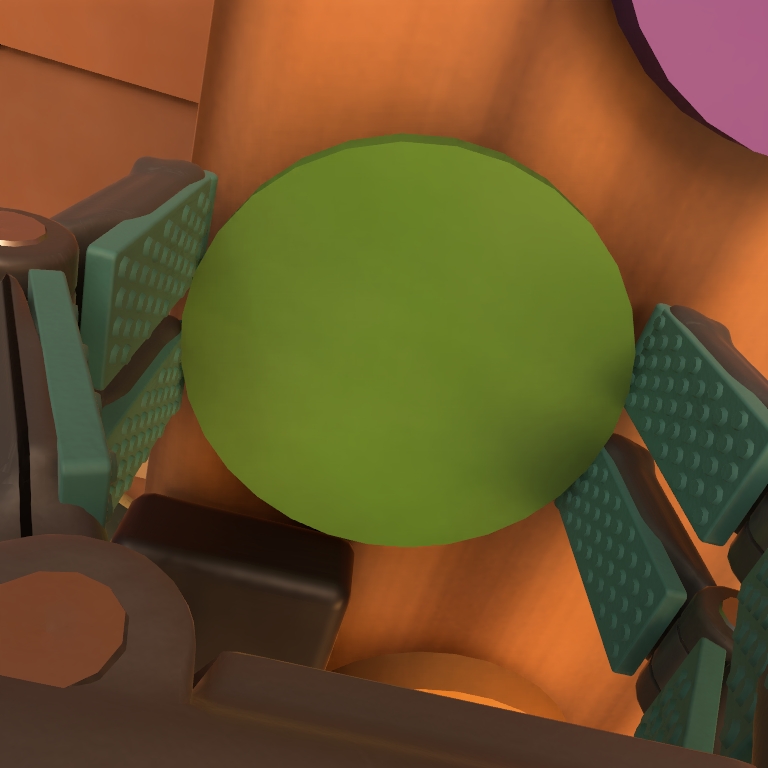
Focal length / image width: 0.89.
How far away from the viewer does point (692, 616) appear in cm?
10.4

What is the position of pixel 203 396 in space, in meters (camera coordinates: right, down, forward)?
(-0.035, 0.002, 0.136)

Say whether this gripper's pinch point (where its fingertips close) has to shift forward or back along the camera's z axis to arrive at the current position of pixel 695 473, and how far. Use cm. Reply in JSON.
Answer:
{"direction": "back", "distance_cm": 2.2}

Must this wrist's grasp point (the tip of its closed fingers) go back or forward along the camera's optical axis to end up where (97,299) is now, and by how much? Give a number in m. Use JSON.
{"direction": "back", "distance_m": 0.044}

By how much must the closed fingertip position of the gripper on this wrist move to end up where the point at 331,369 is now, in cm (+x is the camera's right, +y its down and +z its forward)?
(-1.4, -0.3, 0.3)

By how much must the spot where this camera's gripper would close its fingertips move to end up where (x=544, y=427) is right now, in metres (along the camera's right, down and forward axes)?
(0.028, 0.009, 0.008)

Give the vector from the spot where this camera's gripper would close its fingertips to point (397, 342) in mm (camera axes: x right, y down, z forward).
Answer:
(-2, -7, 0)

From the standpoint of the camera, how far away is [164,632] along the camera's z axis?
0.129ft

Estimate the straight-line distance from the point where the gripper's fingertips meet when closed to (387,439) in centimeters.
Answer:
1.6

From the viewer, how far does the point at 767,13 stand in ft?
0.335

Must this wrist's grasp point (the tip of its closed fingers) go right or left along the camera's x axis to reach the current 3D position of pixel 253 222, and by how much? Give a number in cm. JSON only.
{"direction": "left", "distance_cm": 2.7}

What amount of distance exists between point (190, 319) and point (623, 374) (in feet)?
0.268

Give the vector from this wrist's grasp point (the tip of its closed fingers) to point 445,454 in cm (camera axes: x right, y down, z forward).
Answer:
(0.8, 1.5, 1.2)

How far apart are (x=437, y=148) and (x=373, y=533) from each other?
8.2 cm

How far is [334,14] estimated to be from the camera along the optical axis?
0.114 metres

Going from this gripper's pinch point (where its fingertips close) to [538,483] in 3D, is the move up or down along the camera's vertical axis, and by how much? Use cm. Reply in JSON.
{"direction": "down", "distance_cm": 2.1}

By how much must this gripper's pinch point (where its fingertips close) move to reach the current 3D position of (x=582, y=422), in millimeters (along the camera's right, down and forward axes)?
(35, 8, 7)

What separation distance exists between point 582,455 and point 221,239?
0.081 meters

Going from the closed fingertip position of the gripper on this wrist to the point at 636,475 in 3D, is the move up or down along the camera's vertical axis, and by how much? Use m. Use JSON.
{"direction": "down", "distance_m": 0.018}

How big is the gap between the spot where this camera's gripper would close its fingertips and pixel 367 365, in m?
0.008
